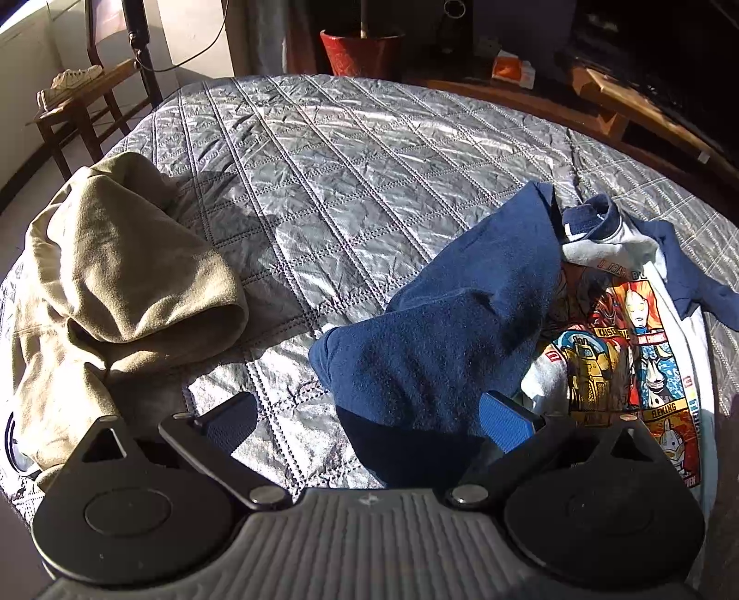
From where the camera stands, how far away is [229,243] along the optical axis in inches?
10.42

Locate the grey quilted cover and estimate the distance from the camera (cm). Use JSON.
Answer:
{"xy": [347, 185], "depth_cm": 30.0}

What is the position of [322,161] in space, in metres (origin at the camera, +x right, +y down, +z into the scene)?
(-0.045, -0.153, 0.320)

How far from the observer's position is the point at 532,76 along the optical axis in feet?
2.41

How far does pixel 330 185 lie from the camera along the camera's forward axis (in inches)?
11.75

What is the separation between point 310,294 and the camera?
0.783 ft

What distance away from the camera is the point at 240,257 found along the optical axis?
0.838 feet

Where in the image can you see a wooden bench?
[647,111]

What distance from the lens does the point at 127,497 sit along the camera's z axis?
0.05 meters

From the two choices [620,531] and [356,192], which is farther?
[356,192]

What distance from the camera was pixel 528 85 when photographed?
75.3 centimetres

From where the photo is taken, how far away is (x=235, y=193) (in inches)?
11.72

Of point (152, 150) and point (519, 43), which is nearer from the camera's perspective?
point (152, 150)

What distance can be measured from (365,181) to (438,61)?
2.822 feet

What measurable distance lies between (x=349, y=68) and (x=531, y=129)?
650 mm

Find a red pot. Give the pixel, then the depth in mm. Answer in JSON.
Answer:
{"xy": [363, 51], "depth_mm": 719}

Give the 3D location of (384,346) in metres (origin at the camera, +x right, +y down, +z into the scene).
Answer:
(0.009, 0.016, 0.168)

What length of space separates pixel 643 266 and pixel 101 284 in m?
0.45

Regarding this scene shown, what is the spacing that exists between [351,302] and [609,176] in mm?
378

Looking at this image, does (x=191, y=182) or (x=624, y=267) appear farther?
(x=191, y=182)

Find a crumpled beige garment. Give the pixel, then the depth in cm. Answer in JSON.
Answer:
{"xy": [106, 286], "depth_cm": 18.4}
